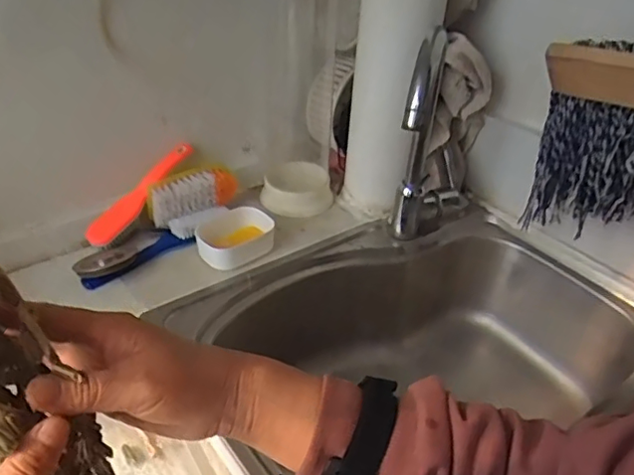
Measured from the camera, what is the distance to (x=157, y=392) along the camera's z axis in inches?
11.98

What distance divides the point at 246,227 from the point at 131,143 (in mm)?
193

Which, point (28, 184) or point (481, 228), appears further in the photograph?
point (481, 228)

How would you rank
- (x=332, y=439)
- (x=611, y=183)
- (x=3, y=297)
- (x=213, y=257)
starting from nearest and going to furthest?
(x=3, y=297), (x=332, y=439), (x=611, y=183), (x=213, y=257)

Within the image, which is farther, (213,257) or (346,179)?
(346,179)

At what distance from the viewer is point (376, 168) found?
91.6cm

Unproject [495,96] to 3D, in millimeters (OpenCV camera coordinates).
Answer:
(238, -188, 825)

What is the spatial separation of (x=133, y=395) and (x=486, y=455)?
0.195m

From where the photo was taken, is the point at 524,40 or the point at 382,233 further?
the point at 382,233

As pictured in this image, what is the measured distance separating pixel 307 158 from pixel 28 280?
0.459m

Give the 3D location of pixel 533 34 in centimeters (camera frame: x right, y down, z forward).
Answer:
(24.2, -22.7, 69.3)

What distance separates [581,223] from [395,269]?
0.246m

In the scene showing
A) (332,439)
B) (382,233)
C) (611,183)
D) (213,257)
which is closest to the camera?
(332,439)

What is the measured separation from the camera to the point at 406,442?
34.0cm

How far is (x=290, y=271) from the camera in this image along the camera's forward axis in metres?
0.800

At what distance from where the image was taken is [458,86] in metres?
0.823

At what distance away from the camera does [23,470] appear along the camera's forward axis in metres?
0.265

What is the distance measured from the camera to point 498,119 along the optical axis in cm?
85.7

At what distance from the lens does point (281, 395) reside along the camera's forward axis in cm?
33.9

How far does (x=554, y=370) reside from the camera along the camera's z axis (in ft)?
2.845

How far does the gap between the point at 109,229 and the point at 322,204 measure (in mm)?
307

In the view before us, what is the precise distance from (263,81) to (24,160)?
33.5cm

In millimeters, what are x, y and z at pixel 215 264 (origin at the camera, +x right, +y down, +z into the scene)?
(-134, 36, 774)
